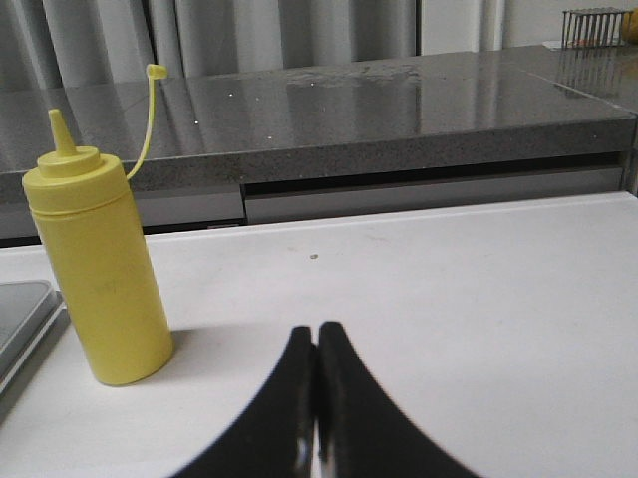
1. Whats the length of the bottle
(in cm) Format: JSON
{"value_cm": 19.9}
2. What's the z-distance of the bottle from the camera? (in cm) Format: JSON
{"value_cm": 30.8}
